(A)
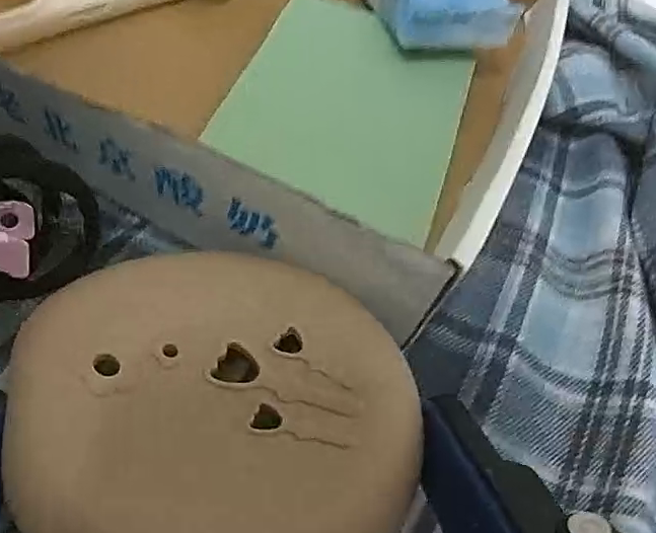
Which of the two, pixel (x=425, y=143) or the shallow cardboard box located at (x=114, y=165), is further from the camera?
Pixel (x=425, y=143).

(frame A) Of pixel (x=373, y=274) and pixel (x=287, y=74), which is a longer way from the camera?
Pixel (x=287, y=74).

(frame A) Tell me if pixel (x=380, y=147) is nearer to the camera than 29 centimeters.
Yep.

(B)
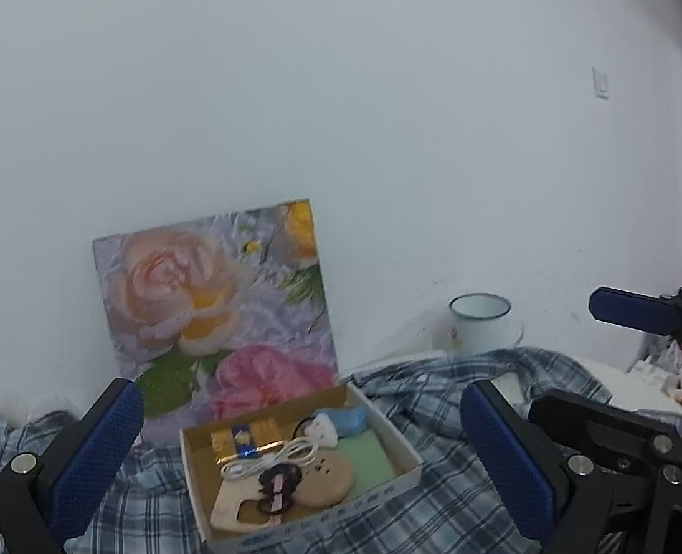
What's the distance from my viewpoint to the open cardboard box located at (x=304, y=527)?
About 33.3 centimeters.

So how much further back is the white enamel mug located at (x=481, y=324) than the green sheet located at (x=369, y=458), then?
About 13.8 centimeters.

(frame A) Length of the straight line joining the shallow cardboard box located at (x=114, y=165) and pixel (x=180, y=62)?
About 6.8 centimeters.

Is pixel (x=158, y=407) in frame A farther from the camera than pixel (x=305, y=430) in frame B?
Nope.

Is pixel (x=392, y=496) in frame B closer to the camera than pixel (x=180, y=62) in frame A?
Nope.

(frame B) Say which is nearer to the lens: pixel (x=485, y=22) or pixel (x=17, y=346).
Pixel (x=17, y=346).

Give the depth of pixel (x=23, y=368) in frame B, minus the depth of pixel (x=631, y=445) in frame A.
26.3 centimeters.

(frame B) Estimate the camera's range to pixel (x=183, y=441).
About 41.6 centimeters.

